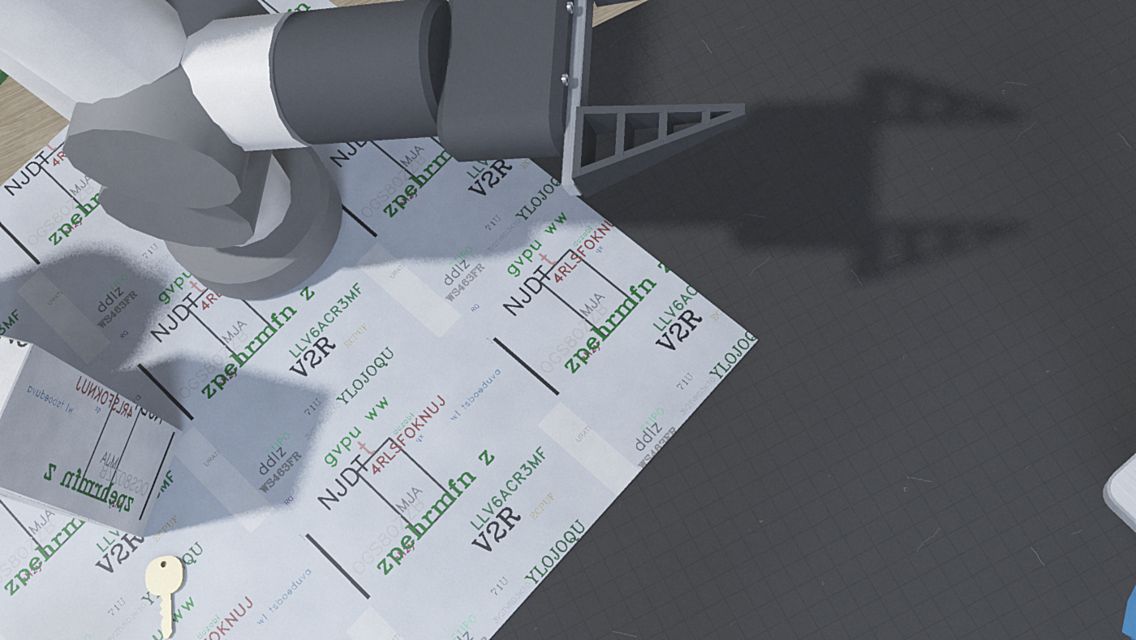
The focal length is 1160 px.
### camera to the spot at pixel column 27, row 442 distance pls
54.6 centimetres

### Camera distance of the key near column 165, row 586?
65.4 centimetres

### Identify the one closer to the camera: the spot at pixel column 134, row 232 or the spot at pixel column 445, row 45.
the spot at pixel column 445, row 45

### Tell me the distance between the camera and the spot at pixel column 1055, row 232.
67.3 centimetres

### How far back from the lens is the spot at pixel column 1010, row 361?
65.0 centimetres

